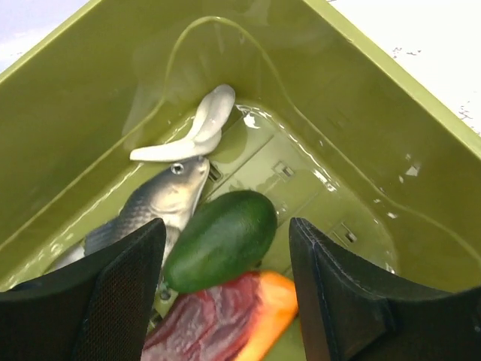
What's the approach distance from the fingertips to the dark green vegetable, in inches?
1.3 in

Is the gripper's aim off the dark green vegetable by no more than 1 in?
No

